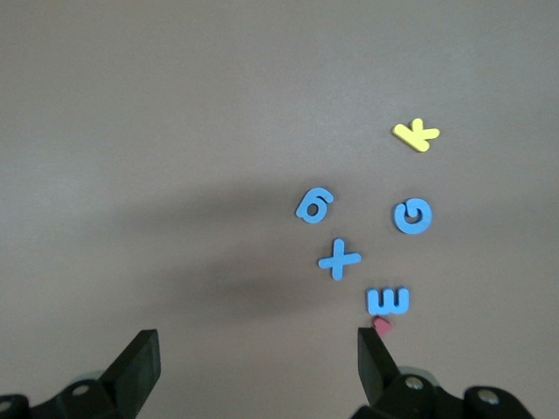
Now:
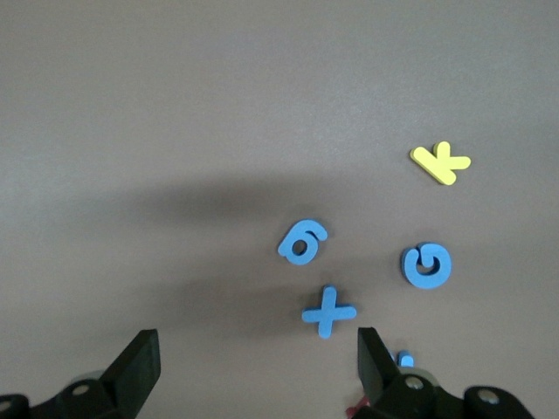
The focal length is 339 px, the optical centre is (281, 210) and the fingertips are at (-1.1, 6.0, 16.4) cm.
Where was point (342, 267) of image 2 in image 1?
[347, 223]
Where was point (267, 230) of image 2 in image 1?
[286, 198]
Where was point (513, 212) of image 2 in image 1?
[476, 169]
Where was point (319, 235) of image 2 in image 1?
[327, 198]
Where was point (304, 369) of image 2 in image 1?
[323, 307]
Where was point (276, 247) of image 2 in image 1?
[294, 211]
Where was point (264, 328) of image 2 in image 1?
[287, 278]
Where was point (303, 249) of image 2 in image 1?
[316, 210]
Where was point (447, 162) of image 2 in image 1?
[421, 134]
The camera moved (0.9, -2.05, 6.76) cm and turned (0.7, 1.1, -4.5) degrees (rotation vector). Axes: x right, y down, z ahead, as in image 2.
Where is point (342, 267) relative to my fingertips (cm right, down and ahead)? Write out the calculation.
Match in image 1: (347, 223)
Lens distortion: small
Without the rotation = (347, 223) rotated by (-0.7, -1.1, 4.5) degrees = (339, 232)
Disparity in y = 232 − 267 = -35 px
Pixels from centre = 232 − 210 = 22 px
Depth = (focal length × move down − pixels from centre × move ahead) ÷ disparity = (339 × (-2.05) − 22 × 6.76) ÷ (-35) = (-694.95 − 148.72) ÷ (-35) = -843.67 ÷ (-35) = 24.1 cm
Right of the camera = (x − centre x) × depth ÷ focal length = (342 − 281) × 24.1 ÷ 339 = 4.3 cm
Down from the camera = (y − centre y) × depth ÷ focal length = (267 − 210) × 24.1 ÷ 339 = 4.1 cm
Offset = (right, down, depth) − fingertips = (4.3, 4.1, 24.1) − (-1.1, 6.0, 16.4) = (5.4, -1.9, 7.7) cm
Would closing now pinch that exact spot? no
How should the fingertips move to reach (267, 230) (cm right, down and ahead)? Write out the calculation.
Match in image 1: (286, 198)
Lens distortion: small
Without the rotation = (286, 198) rotated by (-0.7, -1.1, 4.5) degrees = (280, 202)
Disparity in y = 202 − 230 = -28 px
Pixels from centre = 202 − 210 = -8 px
Depth = (focal length × move down − pixels from centre × move ahead) ÷ disparity = (339 × (-2.05) − (-8) × 6.76) ÷ (-28) = (-694.95 − (-54.08)) ÷ (-28) = -640.87 ÷ (-28) = 22.9 cm
Right of the camera = (x − centre x) × depth ÷ focal length = (267 − 281) × 22.9 ÷ 339 = -0.9 cm
Down from the camera = (y − centre y) × depth ÷ focal length = (230 − 210) × 22.9 ÷ 339 = 1.4 cm
Offset = (right, down, depth) − fingertips = (-0.9, 1.4, 22.9) − (-1.1, 6.0, 16.4) = (0.2, -4.6, 6.5) cm
Would closing now pinch that exact spot? no
